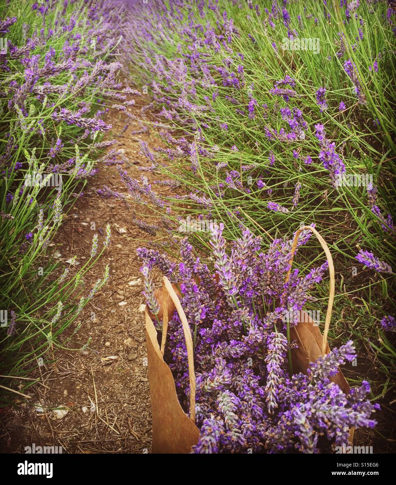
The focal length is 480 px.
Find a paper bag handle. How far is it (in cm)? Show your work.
Pixel: (187, 337)
Edges: (165, 276), (194, 422)
Size in pixels = √((194 - 165)² + (422 - 276)²) = 149 px
Physical size ≈ 15.5 cm
Depth = focal length · physical size / size in pixels = 480 · 15.5 / 149 = 49.9 cm
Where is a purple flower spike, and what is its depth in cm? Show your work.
Pixel: (372, 262)
Edges: (357, 254), (391, 272)
Size in pixels = √((391 - 357)² + (272 - 254)²) = 38 px
Physical size ≈ 4.3 cm
Depth = focal length · physical size / size in pixels = 480 · 4.3 / 38 = 54.3 cm
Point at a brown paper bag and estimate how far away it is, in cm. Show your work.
Pixel: (162, 379)
Edges: (151, 398), (333, 298)
Size in pixels = √((333 - 151)² + (398 - 298)²) = 208 px
Physical size ≈ 24.5 cm
Depth = focal length · physical size / size in pixels = 480 · 24.5 / 208 = 56.5 cm
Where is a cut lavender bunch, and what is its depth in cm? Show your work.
Pixel: (255, 353)
Edges: (185, 239), (307, 452)
Size in pixels = √((307 - 185)² + (452 - 239)²) = 245 px
Physical size ≈ 28.9 cm
Depth = focal length · physical size / size in pixels = 480 · 28.9 / 245 = 56.6 cm
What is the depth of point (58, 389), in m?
0.765
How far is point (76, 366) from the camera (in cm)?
80.6
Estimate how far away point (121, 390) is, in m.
0.783
